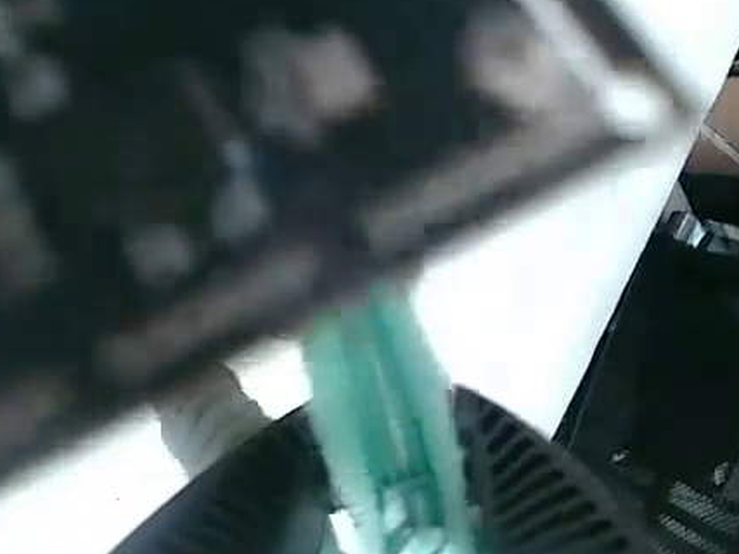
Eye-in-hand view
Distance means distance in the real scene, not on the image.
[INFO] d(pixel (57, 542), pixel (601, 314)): 35.3 centimetres
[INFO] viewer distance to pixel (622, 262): 51.8 centimetres
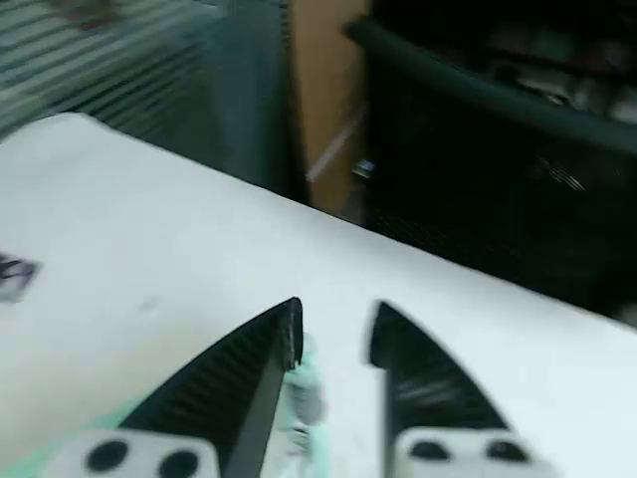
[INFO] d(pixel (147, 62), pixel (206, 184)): 42.9 centimetres
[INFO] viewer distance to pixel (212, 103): 108.3 centimetres
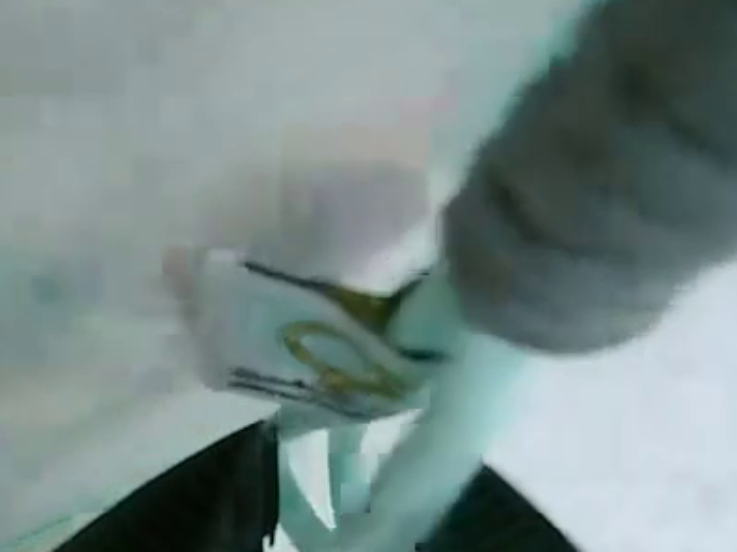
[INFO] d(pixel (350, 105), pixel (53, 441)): 14.1 centimetres
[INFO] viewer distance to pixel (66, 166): 24.0 centimetres
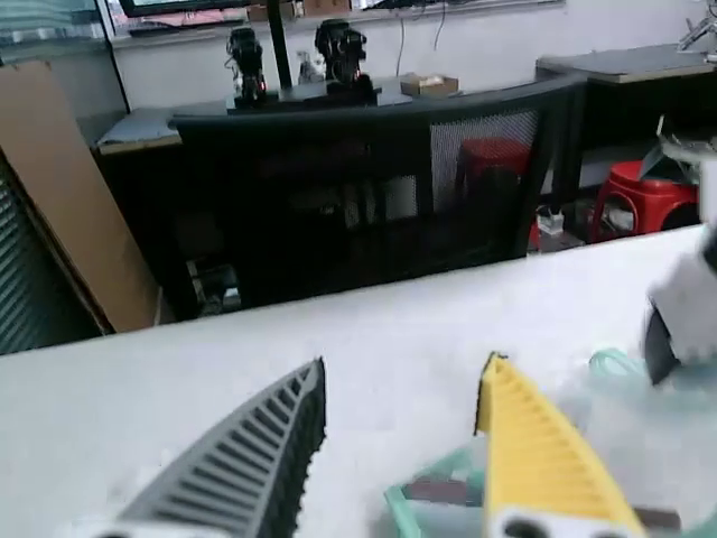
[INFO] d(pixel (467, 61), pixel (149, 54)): 134.7 centimetres
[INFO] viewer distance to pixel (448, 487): 30.5 centimetres
